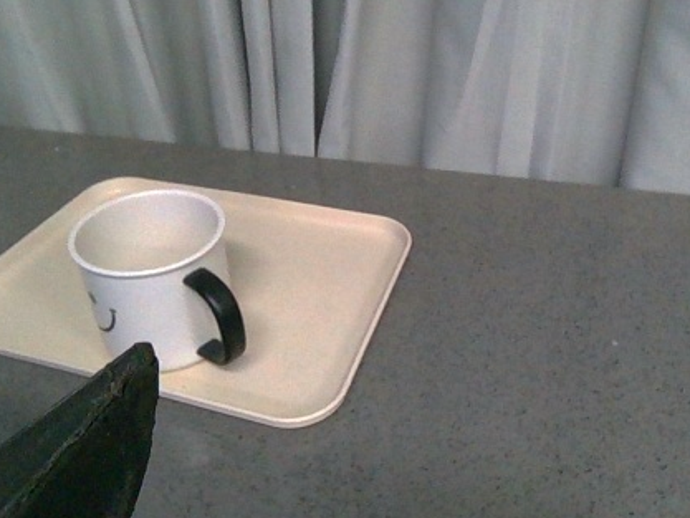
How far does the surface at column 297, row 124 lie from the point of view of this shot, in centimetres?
65.4
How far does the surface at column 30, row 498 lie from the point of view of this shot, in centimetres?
7.1
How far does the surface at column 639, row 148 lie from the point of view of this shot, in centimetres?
57.9
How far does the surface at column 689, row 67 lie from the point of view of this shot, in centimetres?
51.3
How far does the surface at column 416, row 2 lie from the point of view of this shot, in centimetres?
56.4
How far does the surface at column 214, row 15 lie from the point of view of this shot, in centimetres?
59.5
